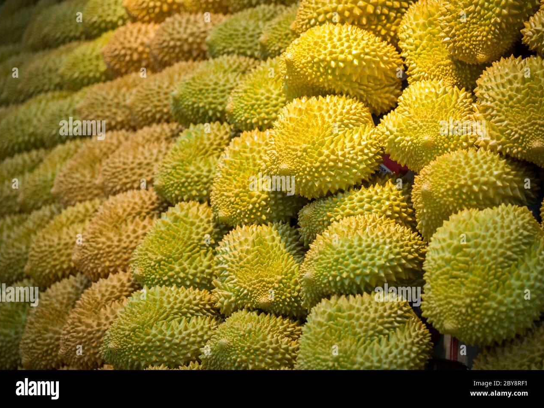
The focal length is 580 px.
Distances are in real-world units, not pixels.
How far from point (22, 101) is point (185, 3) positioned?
63.0 inches

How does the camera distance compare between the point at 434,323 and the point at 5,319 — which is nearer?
the point at 434,323

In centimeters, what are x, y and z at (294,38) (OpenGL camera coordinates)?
(11, 81, -282)

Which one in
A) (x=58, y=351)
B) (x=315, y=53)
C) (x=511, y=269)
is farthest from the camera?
(x=58, y=351)

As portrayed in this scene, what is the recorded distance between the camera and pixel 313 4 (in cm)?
258

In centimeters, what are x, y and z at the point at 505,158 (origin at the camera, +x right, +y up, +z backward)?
(82, 16, -203)

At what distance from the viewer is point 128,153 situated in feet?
10.5

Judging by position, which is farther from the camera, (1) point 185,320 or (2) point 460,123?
(1) point 185,320

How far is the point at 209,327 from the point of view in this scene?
257cm

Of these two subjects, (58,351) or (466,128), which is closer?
(466,128)

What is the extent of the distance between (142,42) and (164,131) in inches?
27.0

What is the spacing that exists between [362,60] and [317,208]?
0.64 m

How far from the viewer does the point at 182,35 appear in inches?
132

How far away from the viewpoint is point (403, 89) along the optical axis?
257 cm

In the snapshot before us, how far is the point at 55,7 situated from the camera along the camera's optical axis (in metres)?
4.28

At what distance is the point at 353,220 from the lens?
221cm

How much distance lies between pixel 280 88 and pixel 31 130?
207 centimetres

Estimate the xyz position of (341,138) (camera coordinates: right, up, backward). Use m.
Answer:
(0.28, 0.26, -2.31)

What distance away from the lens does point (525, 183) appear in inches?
79.6

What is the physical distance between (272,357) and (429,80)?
127 cm

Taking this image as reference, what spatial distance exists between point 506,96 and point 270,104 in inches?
43.2

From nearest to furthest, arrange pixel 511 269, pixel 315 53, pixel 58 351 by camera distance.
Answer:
pixel 511 269 → pixel 315 53 → pixel 58 351

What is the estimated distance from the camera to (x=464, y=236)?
1879 mm
